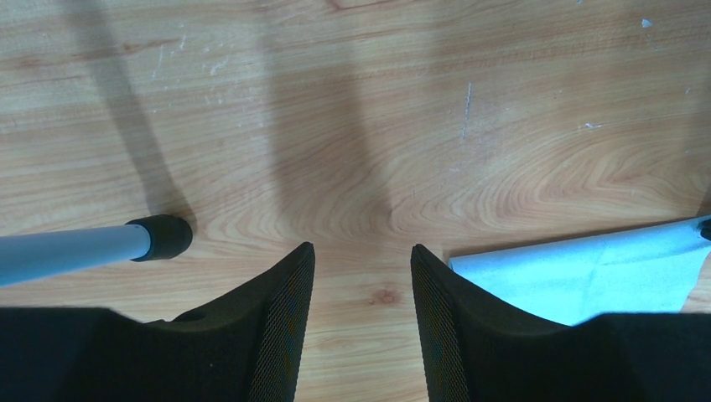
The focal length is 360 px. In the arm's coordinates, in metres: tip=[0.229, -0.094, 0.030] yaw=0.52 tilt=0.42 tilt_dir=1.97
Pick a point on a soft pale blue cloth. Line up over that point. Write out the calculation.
Soft pale blue cloth: pixel (623, 271)
Spot straight below the gripper: (358, 221)
Error right in the image ~ 0.141 m
Error up in the image ~ -0.031 m
Image right, in the arm's axes = (cos(yaw), sin(yaw)) = (cos(0.52), sin(0.52)) = (0.868, 0.497)
Image up, in the arm's axes = (-sin(yaw), cos(yaw)) = (-0.497, 0.868)
Move = error right * image right + error up * image up = 0.141 * (0.868, 0.497) + (-0.031) * (-0.497, 0.868) = (0.138, 0.043) m
Target = tip + move = (0.229, -0.094) + (0.138, 0.043) = (0.367, -0.051) m
Length of the move = sqrt(0.138**2 + 0.043**2) = 0.145 m
Lined up to begin with (within 0.02 m)? 0.145 >= 0.02, so no
